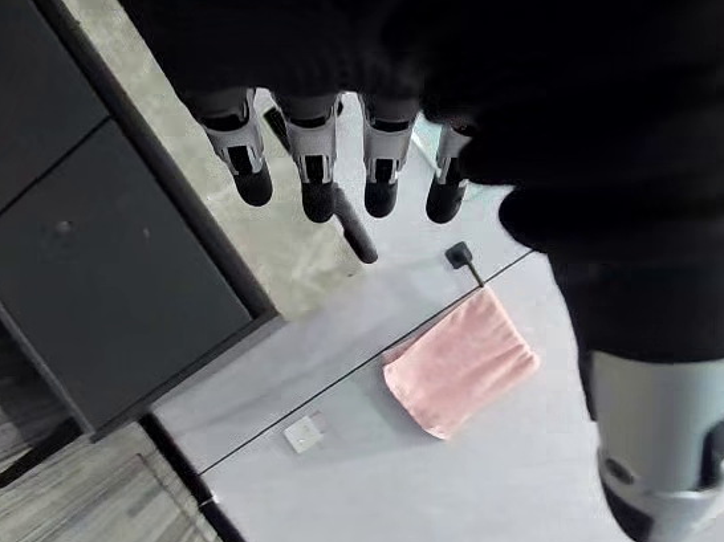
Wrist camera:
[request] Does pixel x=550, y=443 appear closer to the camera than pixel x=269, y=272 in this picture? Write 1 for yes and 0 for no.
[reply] 0
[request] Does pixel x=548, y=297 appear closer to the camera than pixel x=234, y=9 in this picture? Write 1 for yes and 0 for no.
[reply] 0
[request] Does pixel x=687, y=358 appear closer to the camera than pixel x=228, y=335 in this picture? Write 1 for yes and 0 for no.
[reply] 1
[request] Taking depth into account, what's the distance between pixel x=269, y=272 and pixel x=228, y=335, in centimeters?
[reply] Taking depth into account, pixel x=269, y=272 and pixel x=228, y=335 are 11.3 centimeters apart.
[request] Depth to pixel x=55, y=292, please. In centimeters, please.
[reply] Looking through the camera, pixel x=55, y=292 is about 63.0 centimeters away.
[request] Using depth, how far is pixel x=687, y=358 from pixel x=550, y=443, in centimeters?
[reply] Taking depth into account, pixel x=687, y=358 and pixel x=550, y=443 are 115.5 centimeters apart.
